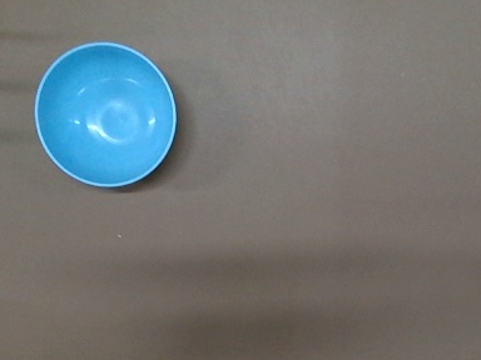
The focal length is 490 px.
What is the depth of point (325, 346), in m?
0.55
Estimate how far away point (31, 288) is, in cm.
53.9
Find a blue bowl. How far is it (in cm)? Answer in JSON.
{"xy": [104, 114], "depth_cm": 49.6}
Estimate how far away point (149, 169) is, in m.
0.47
